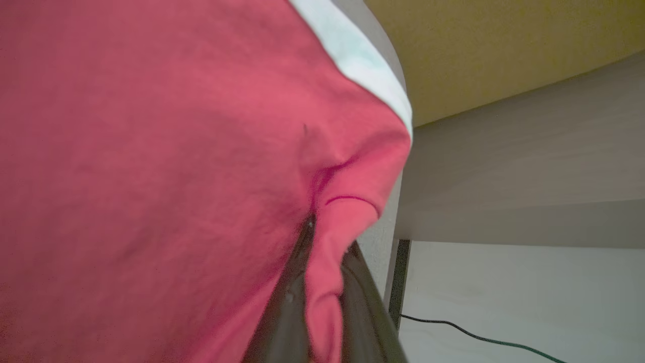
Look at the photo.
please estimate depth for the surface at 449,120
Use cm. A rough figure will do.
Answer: About 50 cm from the camera.
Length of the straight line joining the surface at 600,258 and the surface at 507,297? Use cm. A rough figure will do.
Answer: Roughly 19 cm.
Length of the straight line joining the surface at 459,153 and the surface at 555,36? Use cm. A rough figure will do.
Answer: Approximately 22 cm.
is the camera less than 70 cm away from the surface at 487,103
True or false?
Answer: true
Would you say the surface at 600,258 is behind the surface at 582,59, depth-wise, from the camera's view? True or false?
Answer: true
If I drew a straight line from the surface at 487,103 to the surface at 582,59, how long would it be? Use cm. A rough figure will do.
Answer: They're about 13 cm apart.
